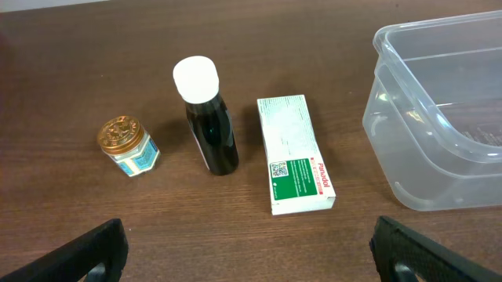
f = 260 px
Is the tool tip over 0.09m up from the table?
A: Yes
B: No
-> A
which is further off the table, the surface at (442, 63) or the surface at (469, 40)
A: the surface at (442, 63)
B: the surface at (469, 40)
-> B
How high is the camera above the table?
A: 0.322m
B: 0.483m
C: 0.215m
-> C
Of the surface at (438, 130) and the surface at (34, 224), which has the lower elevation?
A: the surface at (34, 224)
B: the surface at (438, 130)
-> A
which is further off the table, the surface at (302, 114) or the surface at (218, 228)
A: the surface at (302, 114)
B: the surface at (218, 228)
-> A
